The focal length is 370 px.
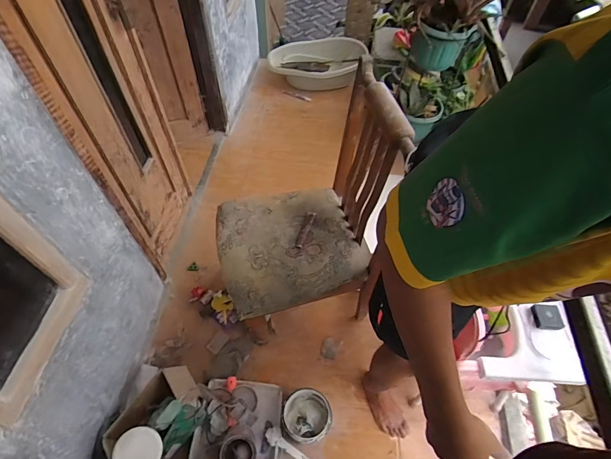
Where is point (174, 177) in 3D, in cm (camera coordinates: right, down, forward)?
(-54.9, -21.7, 153.0)

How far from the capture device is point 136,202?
129.7 centimetres

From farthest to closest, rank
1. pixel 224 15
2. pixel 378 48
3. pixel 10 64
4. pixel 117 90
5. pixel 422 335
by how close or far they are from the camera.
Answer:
1. pixel 378 48
2. pixel 224 15
3. pixel 117 90
4. pixel 10 64
5. pixel 422 335

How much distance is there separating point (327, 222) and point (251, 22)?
4.416ft

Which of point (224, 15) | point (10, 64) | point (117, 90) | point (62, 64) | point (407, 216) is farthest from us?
point (224, 15)

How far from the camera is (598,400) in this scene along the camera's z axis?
2.460 feet

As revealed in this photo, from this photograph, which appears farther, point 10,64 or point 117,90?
point 117,90

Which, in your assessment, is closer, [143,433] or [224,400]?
[143,433]

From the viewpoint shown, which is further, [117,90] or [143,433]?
[117,90]

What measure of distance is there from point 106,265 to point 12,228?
1.066 feet

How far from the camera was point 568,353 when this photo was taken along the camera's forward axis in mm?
958

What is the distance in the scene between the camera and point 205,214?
5.378 ft

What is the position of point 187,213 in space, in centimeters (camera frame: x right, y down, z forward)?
(-52.3, -7.1, 162.6)

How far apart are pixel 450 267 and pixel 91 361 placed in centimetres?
104.9

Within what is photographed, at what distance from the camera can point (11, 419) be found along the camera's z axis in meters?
0.79

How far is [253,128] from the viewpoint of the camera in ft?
6.29

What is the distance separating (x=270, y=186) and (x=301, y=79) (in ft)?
2.29

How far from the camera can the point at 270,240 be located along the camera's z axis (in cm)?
114.5

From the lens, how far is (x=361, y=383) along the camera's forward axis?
1257 mm

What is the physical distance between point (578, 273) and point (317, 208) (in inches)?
37.23

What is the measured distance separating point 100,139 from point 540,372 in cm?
137.3

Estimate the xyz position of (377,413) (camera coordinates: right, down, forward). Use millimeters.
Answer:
(238, 606, 1209)

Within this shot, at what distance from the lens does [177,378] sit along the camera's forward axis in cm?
112.9
